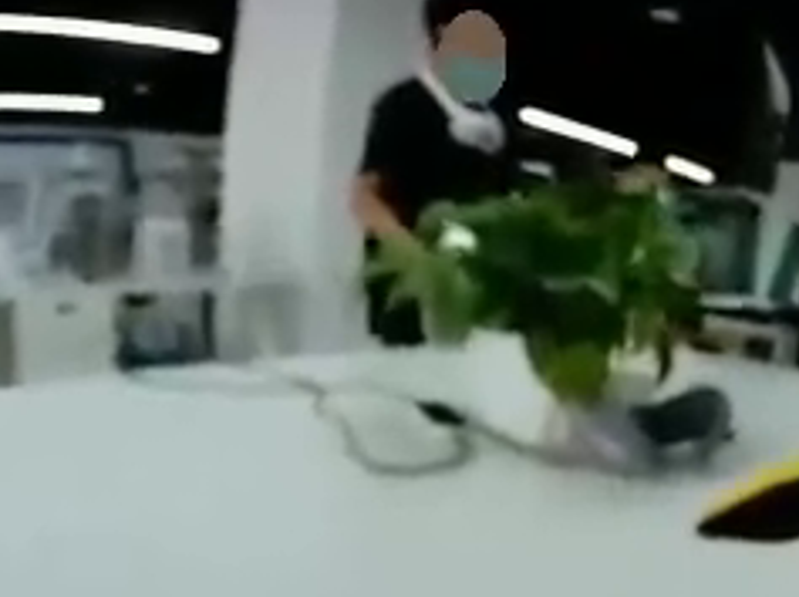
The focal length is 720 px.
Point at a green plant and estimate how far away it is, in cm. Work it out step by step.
Position in the image: (578, 268)
Endpoints: (429, 320), (691, 272)
Apparent span = √((691 - 429)² + (320 - 272)²) = 266 px
Physical span ≈ 28.2 cm
Depth = focal length × physical span / apparent span = 720 × 28.2 / 266 = 76.3 cm
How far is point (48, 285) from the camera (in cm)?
245.4
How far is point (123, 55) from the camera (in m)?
3.70
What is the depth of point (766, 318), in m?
1.89
